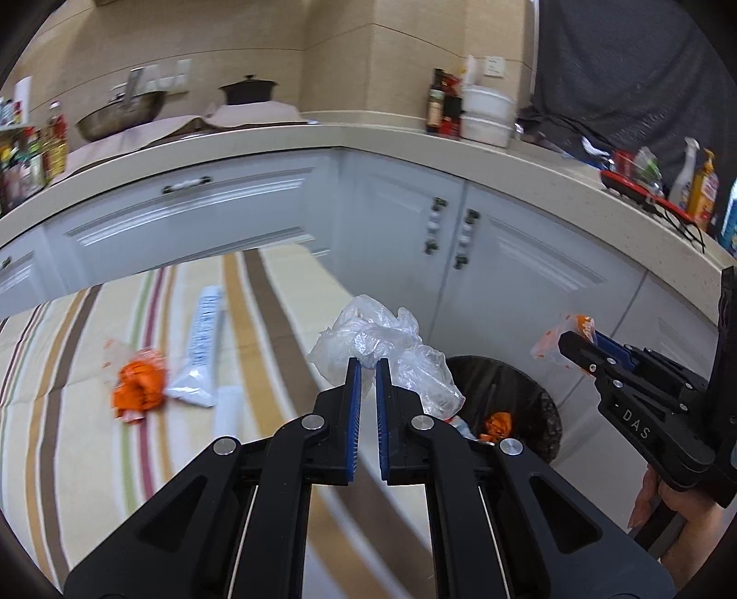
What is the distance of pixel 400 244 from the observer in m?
0.650

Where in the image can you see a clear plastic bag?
(383,350)

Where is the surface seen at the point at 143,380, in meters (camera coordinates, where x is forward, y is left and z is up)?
(0.161, 0.175, -0.064)

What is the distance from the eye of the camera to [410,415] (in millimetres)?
84

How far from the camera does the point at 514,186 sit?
0.364 metres

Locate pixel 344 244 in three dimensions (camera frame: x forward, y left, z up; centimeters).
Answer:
(84.8, 7.5, 16.0)

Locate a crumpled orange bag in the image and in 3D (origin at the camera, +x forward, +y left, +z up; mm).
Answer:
[138, 385], at (160, 181, -69)

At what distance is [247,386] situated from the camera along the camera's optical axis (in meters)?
0.216

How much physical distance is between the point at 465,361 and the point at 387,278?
1.040 feet

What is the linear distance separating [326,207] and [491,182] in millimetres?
509

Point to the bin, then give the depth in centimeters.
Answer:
(544, 406), 40.5 centimeters

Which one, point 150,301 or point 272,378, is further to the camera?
point 150,301

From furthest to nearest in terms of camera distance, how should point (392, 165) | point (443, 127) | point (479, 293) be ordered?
point (443, 127) > point (392, 165) > point (479, 293)

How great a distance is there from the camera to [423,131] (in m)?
0.868

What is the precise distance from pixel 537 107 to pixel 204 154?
3.525 feet

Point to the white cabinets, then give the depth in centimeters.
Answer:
(530, 258), 40.9 centimeters

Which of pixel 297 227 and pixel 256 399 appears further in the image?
pixel 297 227

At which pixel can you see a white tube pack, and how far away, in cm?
(203, 341), 22.0 cm

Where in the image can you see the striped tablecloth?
[69, 438]

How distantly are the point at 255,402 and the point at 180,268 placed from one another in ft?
0.922

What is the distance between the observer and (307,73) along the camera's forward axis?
0.893 metres

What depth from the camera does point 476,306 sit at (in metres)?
0.530

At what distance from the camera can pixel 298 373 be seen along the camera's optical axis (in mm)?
235
